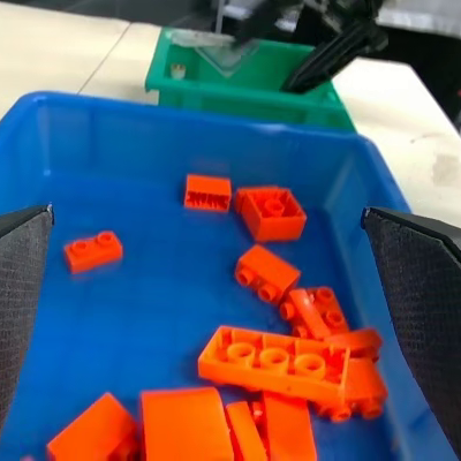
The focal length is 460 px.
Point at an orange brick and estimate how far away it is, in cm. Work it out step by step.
Position in the image: (186, 429)
Edge pixels: (143, 427), (226, 423)
Size in the image = sqrt((226 - 143)^2 + (427 - 423)^2) = 83 px
Physical size: about 3.0 cm
Depth = focal length * physical size / size in the image = 460 * 3.0 / 83 = 16.6 cm
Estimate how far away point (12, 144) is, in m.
0.26
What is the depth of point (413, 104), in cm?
52.8
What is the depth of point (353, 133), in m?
0.30
